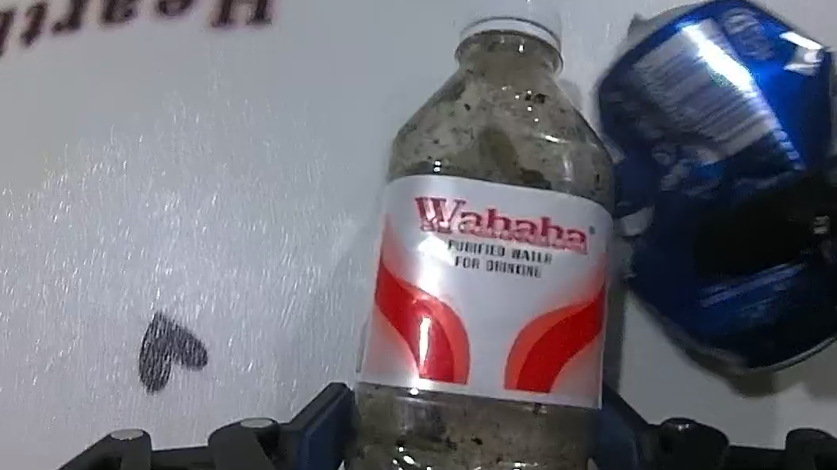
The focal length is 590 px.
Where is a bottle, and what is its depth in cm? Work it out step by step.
Position in the image: (480, 366)
Edges: (376, 284), (604, 313)
Size in pixels = √((604 - 376)² + (313 - 284)²) = 230 px
Physical size ≈ 5.2 cm
Depth = focal length × physical size / size in pixels = 590 × 5.2 / 230 = 13.3 cm
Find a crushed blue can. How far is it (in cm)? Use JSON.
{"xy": [718, 105], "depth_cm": 14.8}
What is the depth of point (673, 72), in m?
0.155
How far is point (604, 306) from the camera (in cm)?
13.6
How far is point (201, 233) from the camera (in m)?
0.185
